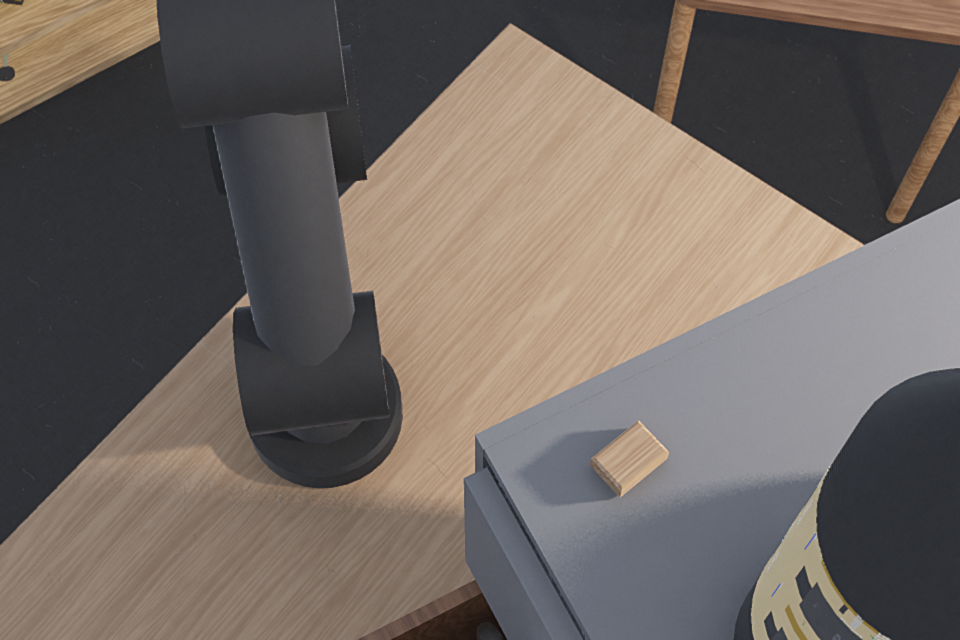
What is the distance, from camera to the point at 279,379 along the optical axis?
1035mm

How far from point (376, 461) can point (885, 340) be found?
604 mm

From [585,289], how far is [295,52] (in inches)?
17.94

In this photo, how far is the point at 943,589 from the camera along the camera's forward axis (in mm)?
367

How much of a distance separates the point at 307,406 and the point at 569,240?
331 mm

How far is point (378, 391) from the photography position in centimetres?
104.8

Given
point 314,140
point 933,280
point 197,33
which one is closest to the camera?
point 933,280

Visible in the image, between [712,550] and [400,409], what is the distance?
604 mm

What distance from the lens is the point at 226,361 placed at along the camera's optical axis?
1207mm

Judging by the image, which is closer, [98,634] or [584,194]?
[98,634]

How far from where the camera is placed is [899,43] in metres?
2.287

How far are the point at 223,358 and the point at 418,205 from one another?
8.94 inches

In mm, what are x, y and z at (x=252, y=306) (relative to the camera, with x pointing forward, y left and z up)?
(1021, 167, 10)

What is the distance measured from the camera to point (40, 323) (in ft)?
6.733

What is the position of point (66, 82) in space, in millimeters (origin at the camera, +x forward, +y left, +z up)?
(2228, 661, 380)

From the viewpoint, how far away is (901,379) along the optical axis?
60.6 cm

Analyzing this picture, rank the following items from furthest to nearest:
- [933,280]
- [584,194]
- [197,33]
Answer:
1. [584,194]
2. [197,33]
3. [933,280]

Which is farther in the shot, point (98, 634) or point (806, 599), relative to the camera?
point (98, 634)

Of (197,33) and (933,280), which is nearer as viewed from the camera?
(933,280)

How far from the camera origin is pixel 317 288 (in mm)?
995

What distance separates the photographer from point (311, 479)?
3.718ft

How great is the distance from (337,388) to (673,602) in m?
0.519

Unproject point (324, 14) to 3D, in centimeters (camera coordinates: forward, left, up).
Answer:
(85.6, 9.6, 18.8)
